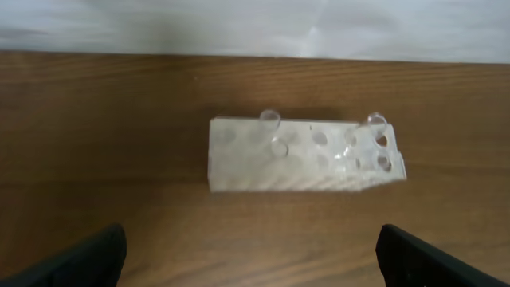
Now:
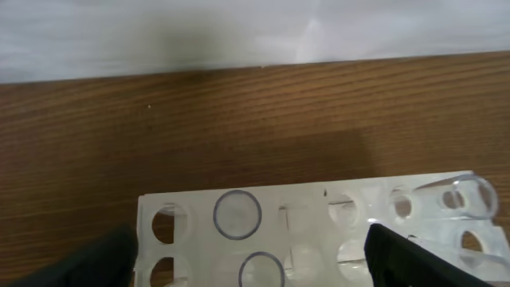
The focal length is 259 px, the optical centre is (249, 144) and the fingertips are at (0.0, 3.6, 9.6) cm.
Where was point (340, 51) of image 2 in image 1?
[331, 51]
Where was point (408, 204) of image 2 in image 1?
[355, 139]
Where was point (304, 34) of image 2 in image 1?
[306, 37]
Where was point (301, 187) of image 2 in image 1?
[298, 123]
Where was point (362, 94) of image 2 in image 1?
[343, 83]
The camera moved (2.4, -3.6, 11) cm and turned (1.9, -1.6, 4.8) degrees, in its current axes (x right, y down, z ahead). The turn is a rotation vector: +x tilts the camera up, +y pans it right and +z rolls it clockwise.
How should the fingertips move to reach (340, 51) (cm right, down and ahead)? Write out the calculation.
Match in image 1: (331, 51)
Lens distortion: small
With the camera's turn undone = (331, 51) rotated by (-1.9, 1.6, -4.8) degrees = (330, 53)
Parallax in x = 330 - 340 = -10 px
Pixels from centre = 330 - 249 = 81 px
Depth = (focal length × move right - pixels from centre × move ahead) / parallax = (259 × 2.4 - 81 × 11) / (-10) = (621.6 - 891) / (-10) = -269.4 / (-10) = 26.9 cm
Right of the camera = (x - centre x) × depth / focal length = (340 - 249) × 26.9 / 259 = 9.5 cm
Down from the camera = (y - centre y) × depth / focal length = (51 - 144) × 26.9 / 259 = -9.7 cm
Offset = (right, down, depth) - fingertips = (9.5, -9.7, 26.9) - (0.0, 3.6, 9.6) = (9.5, -13.3, 17.3) cm
Between the fingers? no
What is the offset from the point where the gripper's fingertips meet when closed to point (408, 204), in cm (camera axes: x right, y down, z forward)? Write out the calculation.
Match in image 1: (355, 139)
Lens distortion: small
With the camera's turn undone = (355, 139) rotated by (-1.9, 1.6, -4.8) degrees = (363, 138)
Parallax in y = 138 - 204 = -66 px
Pixels from centre = 138 - 144 = -6 px
Depth = (focal length × move down - pixels from centre × move ahead) / parallax = (259 × (-3.6) - (-6) × 11) / (-66) = (-932.4 - (-66)) / (-66) = -866.4 / (-66) = 13.1 cm
Right of the camera = (x - centre x) × depth / focal length = (408 - 249) × 13.1 / 259 = 8.0 cm
Down from the camera = (y - centre y) × depth / focal length = (204 - 144) × 13.1 / 259 = 3.0 cm
Offset = (right, down, depth) - fingertips = (8.0, 3.0, 13.1) - (0.0, 3.6, 9.6) = (8.0, -0.6, 3.5) cm
Between the fingers? no
